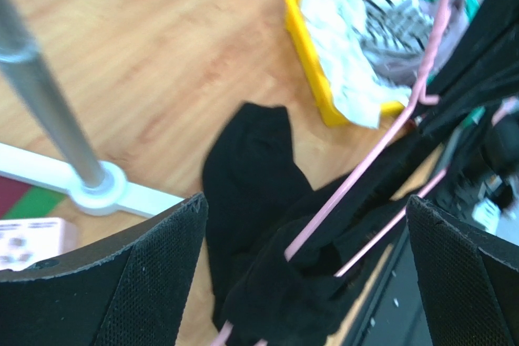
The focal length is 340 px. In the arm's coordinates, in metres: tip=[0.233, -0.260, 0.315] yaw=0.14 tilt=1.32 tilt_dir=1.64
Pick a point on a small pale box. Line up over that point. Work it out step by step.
Small pale box: pixel (16, 244)
Spot straight below the gripper: (239, 273)
Offset right in the picture ≈ -0.208 m
Offset up in the picture ≈ 0.012 m
Picture right, in the arm's axes = (cos(yaw), sin(yaw)) = (cos(0.14), sin(0.14)) = (0.990, 0.140)
Picture up, in the arm's axes = (-sin(yaw), cos(yaw)) = (-0.140, 0.990)
Move = offset right × picture right + offset up × picture up = -0.208 × (0.990, 0.140) + 0.012 × (-0.140, 0.990) = (-0.208, -0.017) m
Goal = tip + move = (0.233, -0.260) + (-0.208, -0.017) = (0.025, -0.277) m
Length of the move = √((-0.208)² + (-0.017)²) = 0.209 m
Lined up before moving (within 0.02 m)? 0.209 ≥ 0.02, so no
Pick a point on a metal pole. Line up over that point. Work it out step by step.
Metal pole: pixel (38, 94)
Spot straight below the gripper: (239, 273)
Offset right in the picture ≈ -0.152 m
Offset up in the picture ≈ 0.077 m
Picture right, in the arm's axes = (cos(yaw), sin(yaw)) = (cos(0.14), sin(0.14)) = (0.990, 0.140)
Picture up, in the arm's axes = (-sin(yaw), cos(yaw)) = (-0.140, 0.990)
Move = offset right × picture right + offset up × picture up = -0.152 × (0.990, 0.140) + 0.077 × (-0.140, 0.990) = (-0.161, 0.055) m
Goal = tip + move = (0.233, -0.260) + (-0.161, 0.055) = (0.072, -0.205) m
Length of the move = √((-0.161)² + 0.055²) = 0.170 m
Lined up before moving (within 0.02 m)? 0.170 ≥ 0.02, so no
